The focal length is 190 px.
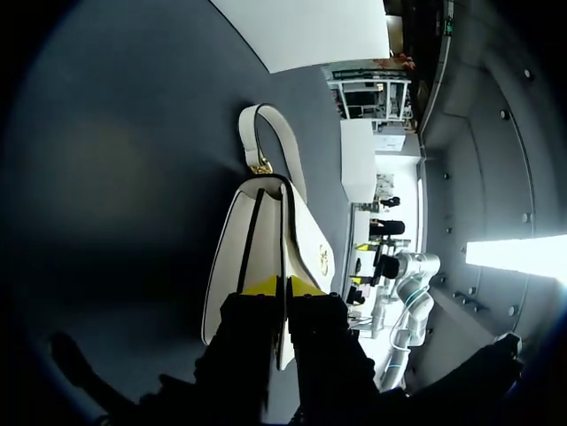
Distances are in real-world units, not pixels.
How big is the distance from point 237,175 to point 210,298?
0.105m

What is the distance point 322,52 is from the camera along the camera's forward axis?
0.475ft

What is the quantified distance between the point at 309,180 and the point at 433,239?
521.7 centimetres

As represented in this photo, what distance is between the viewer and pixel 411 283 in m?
0.549

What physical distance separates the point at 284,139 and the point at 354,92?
362.6 centimetres

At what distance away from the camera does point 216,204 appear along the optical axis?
0.138 metres

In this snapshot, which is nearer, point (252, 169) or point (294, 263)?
point (294, 263)

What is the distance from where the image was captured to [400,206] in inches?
181.80

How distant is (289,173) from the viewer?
258 millimetres

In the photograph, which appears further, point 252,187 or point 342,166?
point 342,166

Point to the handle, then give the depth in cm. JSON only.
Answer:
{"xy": [249, 133], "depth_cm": 15.3}

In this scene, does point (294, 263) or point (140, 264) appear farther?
point (294, 263)

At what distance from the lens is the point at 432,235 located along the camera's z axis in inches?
148.17

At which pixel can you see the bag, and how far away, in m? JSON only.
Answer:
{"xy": [258, 240], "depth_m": 0.129}

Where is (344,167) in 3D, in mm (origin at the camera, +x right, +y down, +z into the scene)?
(253, -183, 738)

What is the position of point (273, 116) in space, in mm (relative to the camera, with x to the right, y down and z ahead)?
(-11, -108, 196)

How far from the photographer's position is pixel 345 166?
735 millimetres

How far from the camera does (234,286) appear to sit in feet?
0.403

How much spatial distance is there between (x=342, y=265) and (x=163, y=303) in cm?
98.9
